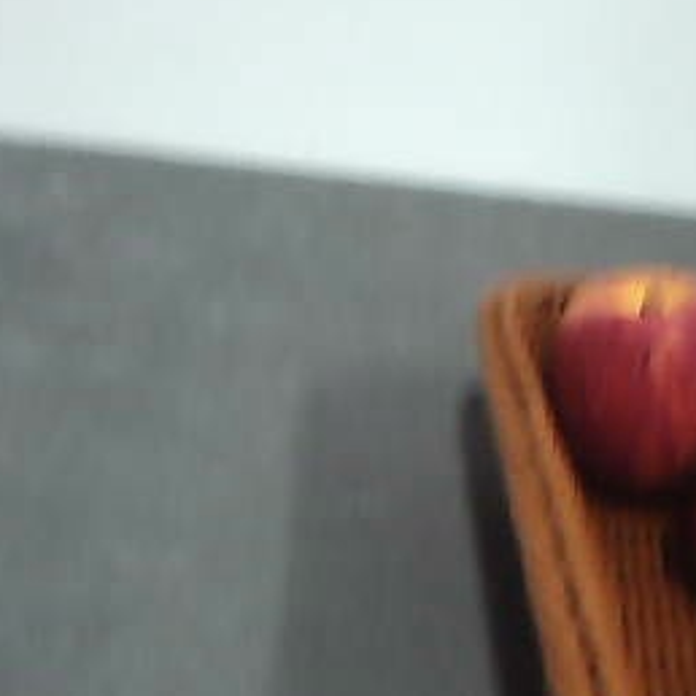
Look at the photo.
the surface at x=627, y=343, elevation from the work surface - 7.0 cm
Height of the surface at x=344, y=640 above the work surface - 0.0 cm
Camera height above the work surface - 21.8 cm
